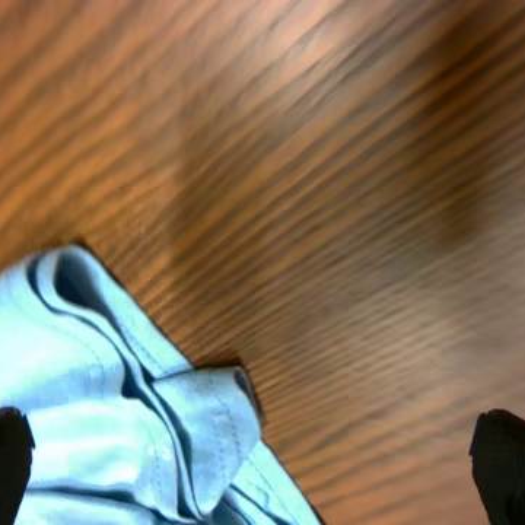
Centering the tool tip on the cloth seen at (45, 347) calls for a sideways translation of 75mm to the left.
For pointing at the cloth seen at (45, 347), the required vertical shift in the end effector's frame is down.
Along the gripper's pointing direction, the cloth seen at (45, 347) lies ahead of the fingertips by 70mm.
